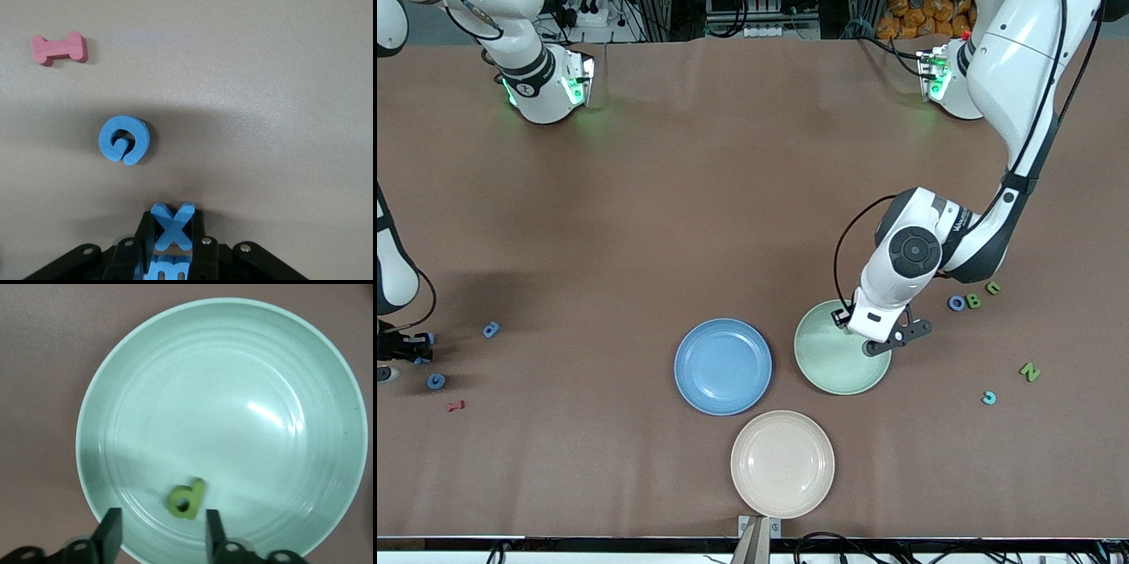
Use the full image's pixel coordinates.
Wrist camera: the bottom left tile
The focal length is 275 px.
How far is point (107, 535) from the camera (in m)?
0.13
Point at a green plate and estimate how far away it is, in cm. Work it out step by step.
Pixel: (235, 397)
Edges: (78, 471), (363, 400)
Span in pixels = √((363 - 78)² + (471 - 400)²) = 294 px
Physical span ≈ 19.4 cm
Distance from the camera = focal length × physical span / span in pixels = 275 × 19.4 / 294 = 18.1 cm
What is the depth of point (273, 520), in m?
0.21
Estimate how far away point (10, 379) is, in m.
0.20
